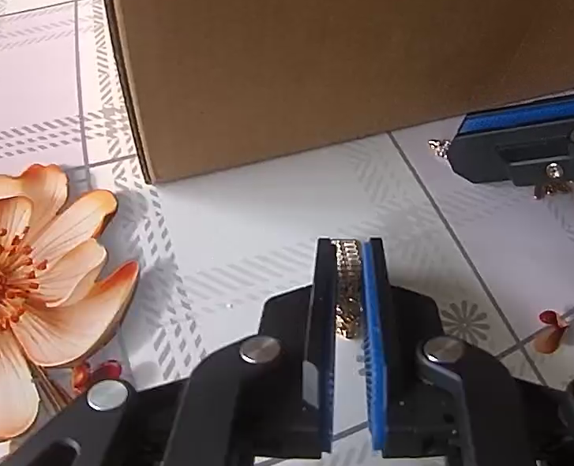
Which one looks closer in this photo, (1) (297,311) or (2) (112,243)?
(1) (297,311)

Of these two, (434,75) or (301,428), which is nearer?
(301,428)

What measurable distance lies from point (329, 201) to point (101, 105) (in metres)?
0.086

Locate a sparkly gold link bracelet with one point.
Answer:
(349,296)

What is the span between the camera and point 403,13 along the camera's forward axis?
11.1cm

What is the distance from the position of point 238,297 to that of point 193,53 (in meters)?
0.063

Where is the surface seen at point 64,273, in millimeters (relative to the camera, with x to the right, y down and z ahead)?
(-62, 13, 125)

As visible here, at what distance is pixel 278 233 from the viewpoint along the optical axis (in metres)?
0.139

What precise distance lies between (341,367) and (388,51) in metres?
0.085

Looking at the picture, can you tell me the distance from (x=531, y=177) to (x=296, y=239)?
0.230 feet

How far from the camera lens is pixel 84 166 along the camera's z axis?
0.144 m

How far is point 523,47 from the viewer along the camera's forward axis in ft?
0.459

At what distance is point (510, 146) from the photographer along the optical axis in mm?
130

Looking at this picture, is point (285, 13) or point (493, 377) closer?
point (493, 377)

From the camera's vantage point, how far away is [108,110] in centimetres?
15.6

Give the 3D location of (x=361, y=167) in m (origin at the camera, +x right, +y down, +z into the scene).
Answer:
(0.024, -0.021, 0.153)

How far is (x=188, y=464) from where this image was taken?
62mm

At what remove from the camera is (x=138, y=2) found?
0.087 metres
